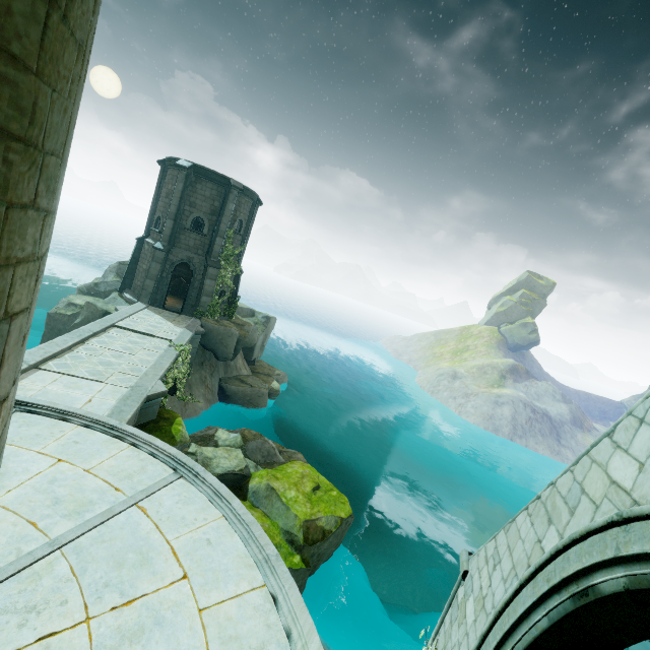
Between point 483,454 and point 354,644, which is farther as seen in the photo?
point 483,454

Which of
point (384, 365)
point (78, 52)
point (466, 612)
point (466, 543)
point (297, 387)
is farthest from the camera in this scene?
point (384, 365)

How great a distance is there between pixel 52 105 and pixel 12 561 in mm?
6628

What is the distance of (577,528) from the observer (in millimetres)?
3221

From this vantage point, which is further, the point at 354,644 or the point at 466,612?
the point at 354,644

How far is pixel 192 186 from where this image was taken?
21.6 meters

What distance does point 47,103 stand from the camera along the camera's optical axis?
78.8 inches

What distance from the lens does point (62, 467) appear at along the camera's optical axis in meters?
7.05

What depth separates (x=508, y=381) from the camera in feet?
152

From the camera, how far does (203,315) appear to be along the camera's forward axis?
23.0 m

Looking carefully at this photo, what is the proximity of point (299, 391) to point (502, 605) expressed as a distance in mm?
51301

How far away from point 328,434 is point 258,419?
15295mm

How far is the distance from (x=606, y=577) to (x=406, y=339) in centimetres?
7619

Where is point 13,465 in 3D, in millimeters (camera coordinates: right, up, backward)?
(-6417, -2900, -6699)

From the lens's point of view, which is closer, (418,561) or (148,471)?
(148,471)

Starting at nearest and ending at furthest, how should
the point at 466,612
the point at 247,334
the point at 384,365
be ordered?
the point at 466,612 < the point at 247,334 < the point at 384,365

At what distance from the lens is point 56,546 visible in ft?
17.9

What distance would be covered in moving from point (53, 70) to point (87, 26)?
60cm

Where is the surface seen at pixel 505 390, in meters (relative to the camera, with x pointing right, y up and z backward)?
(24.22, -8.80, -43.66)

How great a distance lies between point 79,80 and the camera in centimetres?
245

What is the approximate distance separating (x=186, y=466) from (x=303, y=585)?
6.03m

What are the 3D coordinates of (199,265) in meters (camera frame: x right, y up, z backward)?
(-8.69, 4.12, -22.52)

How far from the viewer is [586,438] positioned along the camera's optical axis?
40.8 meters
